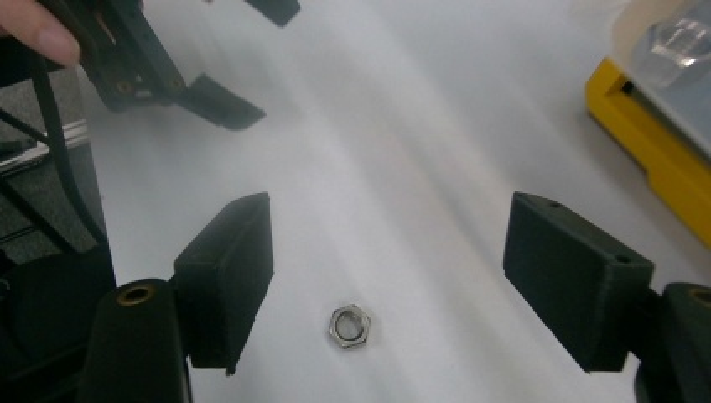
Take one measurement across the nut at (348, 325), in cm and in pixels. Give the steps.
Real size ~ 2.3 cm
Edges: (334, 311), (365, 342)
Size in the image = sqrt((365 - 334)**2 + (342 - 311)**2) = 44 px
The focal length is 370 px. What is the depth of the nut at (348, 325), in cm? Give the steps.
Distance from the camera = focal length * real size / size in the image = 370 * 2.3 / 44 = 19.3 cm
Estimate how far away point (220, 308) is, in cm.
6.8
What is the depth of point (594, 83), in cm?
24.7
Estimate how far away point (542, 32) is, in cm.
30.9
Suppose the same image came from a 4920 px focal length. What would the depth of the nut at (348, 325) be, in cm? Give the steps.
Distance from the camera = focal length * real size / size in the image = 4920 * 2.3 / 44 = 257.2 cm
